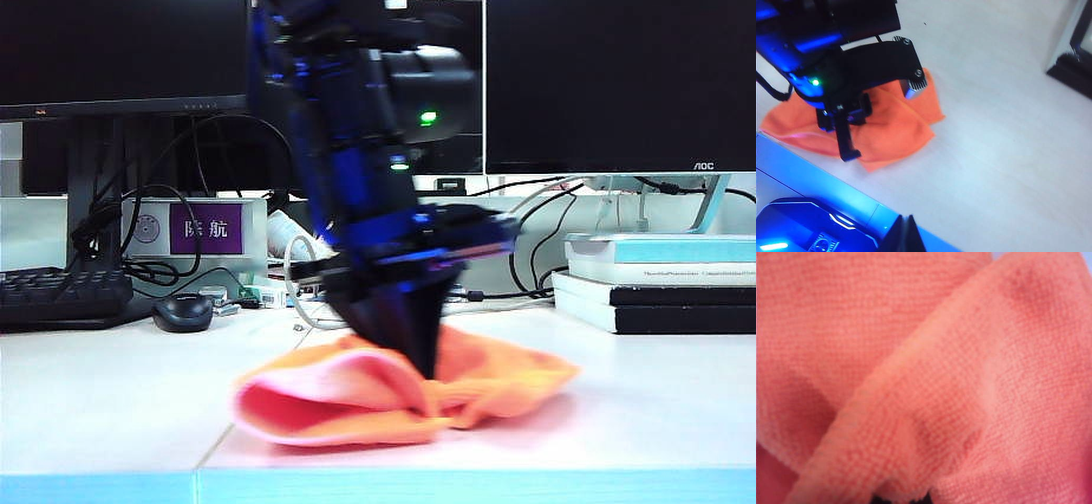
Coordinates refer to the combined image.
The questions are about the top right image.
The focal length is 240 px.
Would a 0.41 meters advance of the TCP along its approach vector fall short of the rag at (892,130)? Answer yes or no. no
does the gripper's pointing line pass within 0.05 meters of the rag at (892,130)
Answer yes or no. no
